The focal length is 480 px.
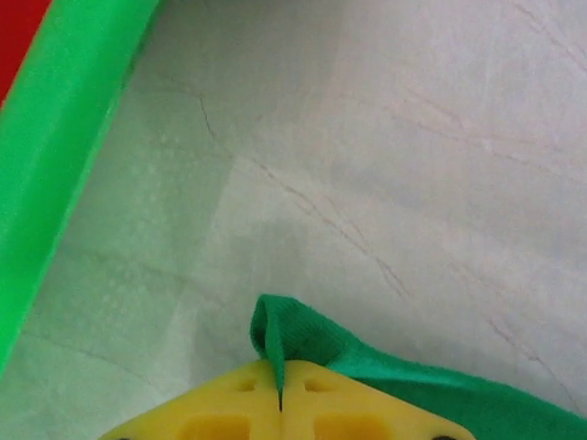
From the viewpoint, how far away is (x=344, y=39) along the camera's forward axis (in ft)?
0.591

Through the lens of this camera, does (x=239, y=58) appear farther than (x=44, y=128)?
Yes

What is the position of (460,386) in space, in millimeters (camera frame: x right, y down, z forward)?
(58, 57, 167)

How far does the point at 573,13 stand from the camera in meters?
0.186

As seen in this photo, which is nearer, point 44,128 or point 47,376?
point 44,128

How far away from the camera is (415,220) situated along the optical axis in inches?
6.99

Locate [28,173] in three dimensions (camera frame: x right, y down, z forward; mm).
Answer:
(-47, -8, 82)

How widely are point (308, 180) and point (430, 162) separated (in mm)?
47

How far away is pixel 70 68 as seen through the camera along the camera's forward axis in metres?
0.082

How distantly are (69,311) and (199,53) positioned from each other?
0.106 m

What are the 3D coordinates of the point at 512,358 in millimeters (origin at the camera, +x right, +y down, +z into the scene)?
(80, 51, 177)

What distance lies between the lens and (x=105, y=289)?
16.9 cm

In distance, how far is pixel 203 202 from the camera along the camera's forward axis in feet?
0.569

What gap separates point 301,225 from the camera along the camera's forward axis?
175 mm

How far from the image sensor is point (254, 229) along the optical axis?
174 mm

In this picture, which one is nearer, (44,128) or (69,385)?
(44,128)

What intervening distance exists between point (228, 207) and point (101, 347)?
68 millimetres

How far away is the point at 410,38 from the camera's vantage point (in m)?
0.182

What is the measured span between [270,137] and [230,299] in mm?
61

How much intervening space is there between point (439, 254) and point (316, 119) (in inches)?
2.67

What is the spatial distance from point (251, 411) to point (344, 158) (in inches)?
4.76
